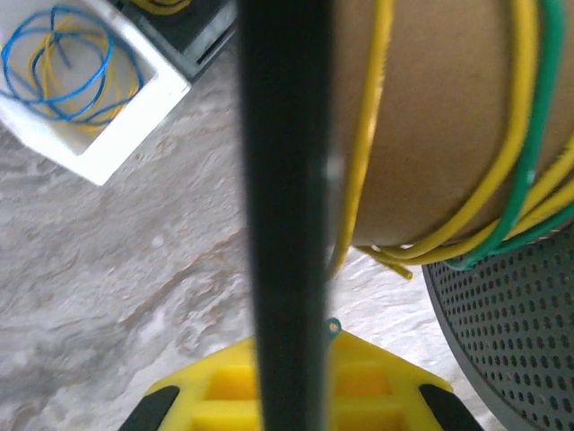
Say which is more distant from the camera: the point at (169, 389) or the point at (200, 329).
=> point at (200, 329)
Estimate how far from the lens the point at (126, 296) is. [centimetres] No need to be exact. Digits only.
=> 34
what depth is the point at (76, 117) at
[centimetres] No need to be exact. Digits only.
=> 32
Would you say the point at (239, 234) sits under 54 centimetres away from the camera?
=> Yes
